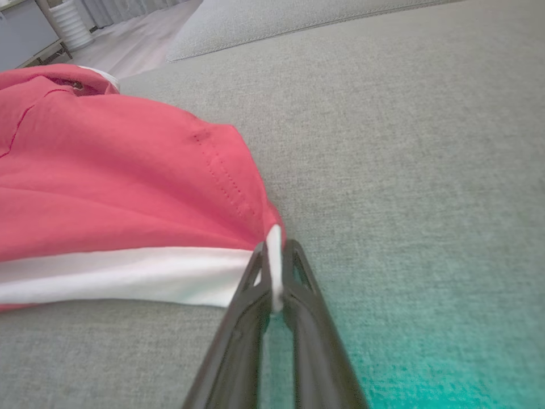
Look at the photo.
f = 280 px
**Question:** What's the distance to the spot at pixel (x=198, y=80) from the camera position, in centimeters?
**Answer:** 23.7cm.

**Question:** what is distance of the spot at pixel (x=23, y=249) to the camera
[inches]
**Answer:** 5.0in.

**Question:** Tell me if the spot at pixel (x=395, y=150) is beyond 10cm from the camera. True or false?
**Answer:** True.

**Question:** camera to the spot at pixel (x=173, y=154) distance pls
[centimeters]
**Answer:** 13.6cm.

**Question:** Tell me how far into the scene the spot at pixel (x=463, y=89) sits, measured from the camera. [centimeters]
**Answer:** 15.2cm.

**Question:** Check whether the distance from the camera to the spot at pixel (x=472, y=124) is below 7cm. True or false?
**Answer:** False.

